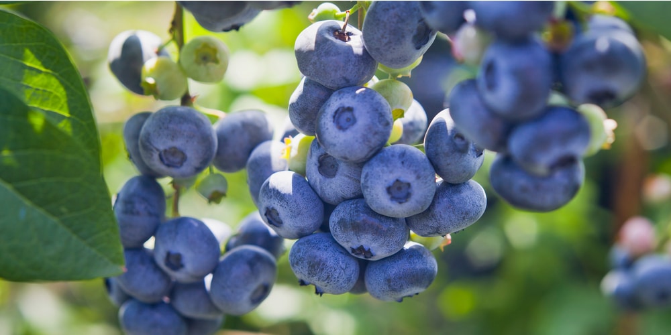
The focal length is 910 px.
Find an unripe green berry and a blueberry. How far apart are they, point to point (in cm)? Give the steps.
Unripe green berry: at (596, 128), depth ≈ 17.4 cm
Blueberry: at (535, 184), depth ≈ 17.3 cm
Offset in the image plane ≈ 1.6 cm
Depth offset = 17.4 − 17.3 = 0.1 cm
Distance = √(offset in the image plane² + depth offset²) = √(1.6² + 0.1²) = 1.6 cm
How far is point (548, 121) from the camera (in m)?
0.166
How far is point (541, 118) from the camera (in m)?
0.167
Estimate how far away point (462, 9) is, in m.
0.174
